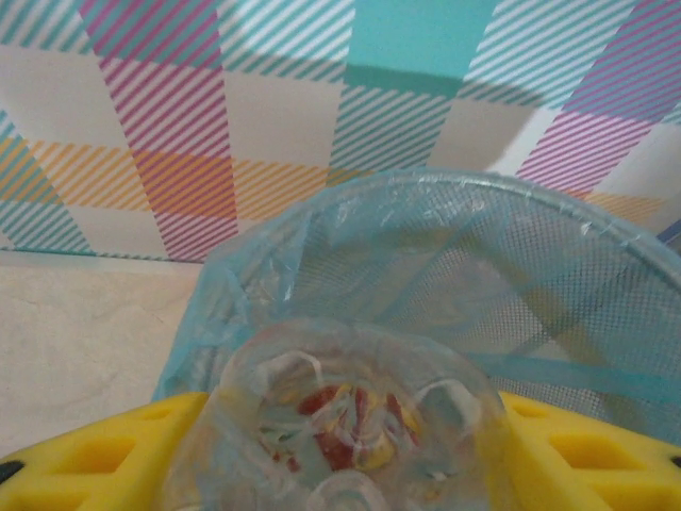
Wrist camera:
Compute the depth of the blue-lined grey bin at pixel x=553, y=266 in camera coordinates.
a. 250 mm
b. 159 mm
a. 250 mm
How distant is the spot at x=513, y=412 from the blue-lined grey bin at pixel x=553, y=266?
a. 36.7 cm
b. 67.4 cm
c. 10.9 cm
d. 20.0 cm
d. 20.0 cm
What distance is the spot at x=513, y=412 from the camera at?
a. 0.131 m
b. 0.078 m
b. 0.078 m
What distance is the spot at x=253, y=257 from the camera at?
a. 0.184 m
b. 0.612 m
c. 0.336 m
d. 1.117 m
a. 0.184 m
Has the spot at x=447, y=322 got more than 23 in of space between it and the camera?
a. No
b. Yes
a. No
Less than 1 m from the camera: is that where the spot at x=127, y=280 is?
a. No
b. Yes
b. Yes
